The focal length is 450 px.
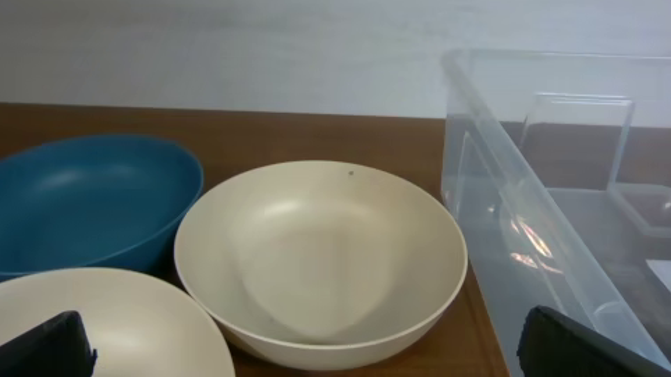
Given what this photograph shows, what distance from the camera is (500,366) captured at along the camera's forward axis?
29.1 centimetres

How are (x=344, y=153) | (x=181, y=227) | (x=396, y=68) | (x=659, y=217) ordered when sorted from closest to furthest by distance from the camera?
(x=181, y=227), (x=659, y=217), (x=344, y=153), (x=396, y=68)

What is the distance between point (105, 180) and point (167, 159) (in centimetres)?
7.3

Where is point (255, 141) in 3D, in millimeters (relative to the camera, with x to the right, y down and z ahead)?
(-98, -58, 545)

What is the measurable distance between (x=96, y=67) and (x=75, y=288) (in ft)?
1.415

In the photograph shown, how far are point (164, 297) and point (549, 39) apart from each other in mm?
538

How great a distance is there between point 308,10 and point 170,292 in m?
0.412

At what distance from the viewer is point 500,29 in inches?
22.11

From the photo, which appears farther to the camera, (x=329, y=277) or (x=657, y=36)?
(x=657, y=36)

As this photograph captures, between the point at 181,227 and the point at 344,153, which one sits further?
the point at 344,153

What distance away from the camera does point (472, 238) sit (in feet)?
1.045

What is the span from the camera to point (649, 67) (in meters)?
0.362

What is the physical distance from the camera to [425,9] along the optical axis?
0.550 meters

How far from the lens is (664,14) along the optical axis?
0.549 meters

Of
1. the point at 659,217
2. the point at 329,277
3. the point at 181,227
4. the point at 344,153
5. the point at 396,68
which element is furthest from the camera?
the point at 396,68

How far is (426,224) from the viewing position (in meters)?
0.351

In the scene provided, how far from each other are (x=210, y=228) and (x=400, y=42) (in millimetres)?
362

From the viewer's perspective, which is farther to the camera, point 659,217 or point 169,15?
point 169,15

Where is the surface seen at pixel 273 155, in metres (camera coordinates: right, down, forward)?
(-0.072, -0.039, 0.518)

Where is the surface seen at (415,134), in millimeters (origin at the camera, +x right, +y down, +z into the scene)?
(101, -69, 579)

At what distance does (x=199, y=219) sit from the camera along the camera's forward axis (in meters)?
0.331

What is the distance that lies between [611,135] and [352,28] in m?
0.312

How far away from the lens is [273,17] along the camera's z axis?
21.95 inches
